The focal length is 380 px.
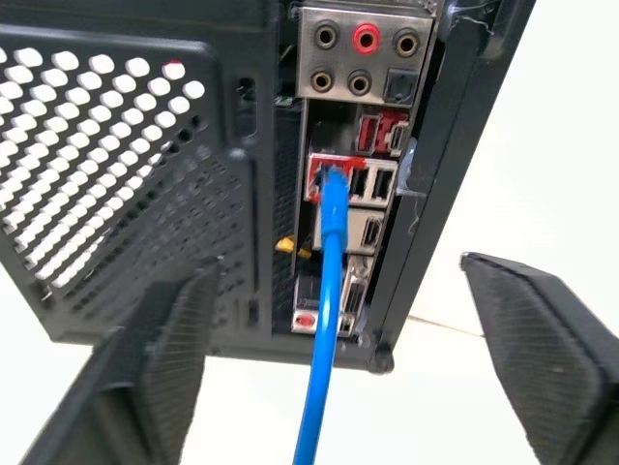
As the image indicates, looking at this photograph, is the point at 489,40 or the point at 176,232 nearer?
the point at 489,40

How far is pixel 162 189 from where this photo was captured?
14.4cm

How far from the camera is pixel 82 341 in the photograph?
0.202 m

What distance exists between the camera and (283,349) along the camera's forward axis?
0.212 metres

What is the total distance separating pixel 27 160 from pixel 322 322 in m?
0.122

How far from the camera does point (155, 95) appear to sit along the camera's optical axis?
0.395 ft

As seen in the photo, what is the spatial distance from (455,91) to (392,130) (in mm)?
23

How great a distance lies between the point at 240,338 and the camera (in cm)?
20.3

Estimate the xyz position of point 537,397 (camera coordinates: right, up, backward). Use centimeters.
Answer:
(4.5, -3.2, -7.3)

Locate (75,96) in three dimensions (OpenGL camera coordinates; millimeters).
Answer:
(-73, 44, -121)

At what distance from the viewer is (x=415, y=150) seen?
13.7cm

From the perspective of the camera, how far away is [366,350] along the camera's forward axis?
210mm

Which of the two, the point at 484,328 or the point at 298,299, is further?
the point at 298,299

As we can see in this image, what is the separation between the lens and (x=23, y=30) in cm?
10.8

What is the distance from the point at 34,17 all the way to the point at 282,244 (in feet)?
0.366

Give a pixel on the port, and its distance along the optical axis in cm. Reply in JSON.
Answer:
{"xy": [315, 178], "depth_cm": 14.5}

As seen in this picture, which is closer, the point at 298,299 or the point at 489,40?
the point at 489,40

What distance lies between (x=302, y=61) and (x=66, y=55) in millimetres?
71
